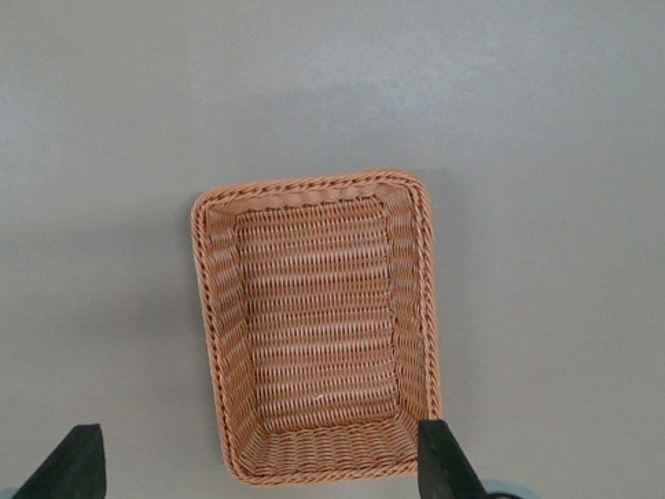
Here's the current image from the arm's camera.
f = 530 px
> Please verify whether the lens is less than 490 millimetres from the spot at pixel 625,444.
no
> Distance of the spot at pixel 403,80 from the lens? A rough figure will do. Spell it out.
five hundred seventy millimetres
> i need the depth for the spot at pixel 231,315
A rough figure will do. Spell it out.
five hundred ninety-four millimetres
